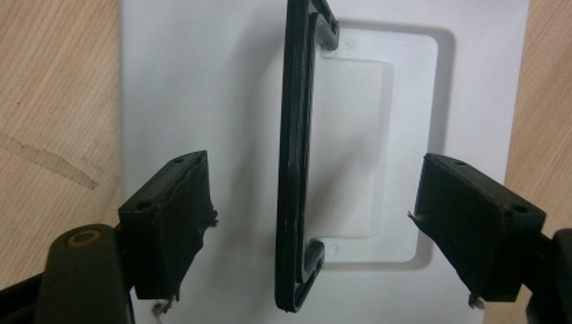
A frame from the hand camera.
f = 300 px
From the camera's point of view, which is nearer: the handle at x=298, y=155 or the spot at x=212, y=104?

handle at x=298, y=155

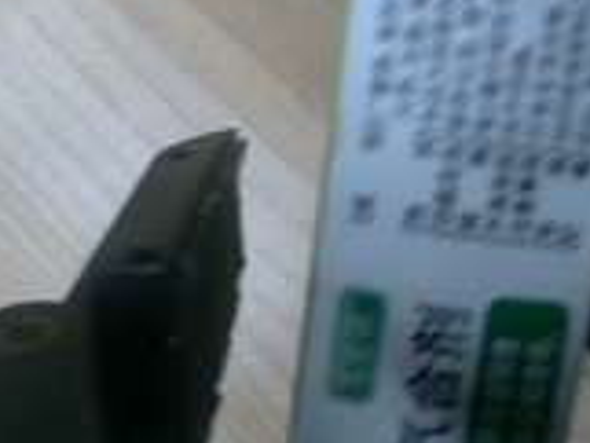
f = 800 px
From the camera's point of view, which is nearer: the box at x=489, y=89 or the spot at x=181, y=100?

box at x=489, y=89

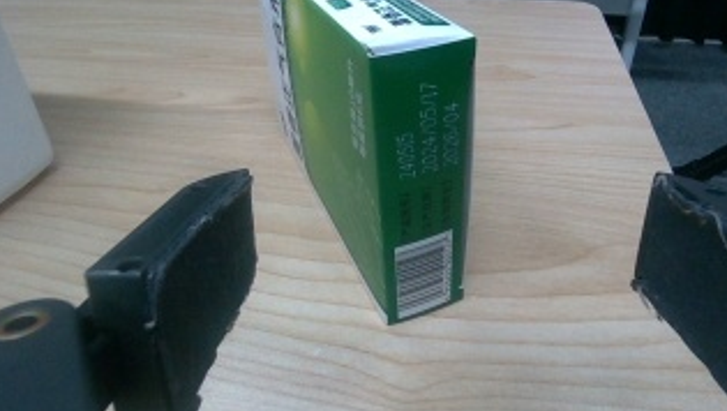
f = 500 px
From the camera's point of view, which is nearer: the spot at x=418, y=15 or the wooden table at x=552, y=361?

spot at x=418, y=15

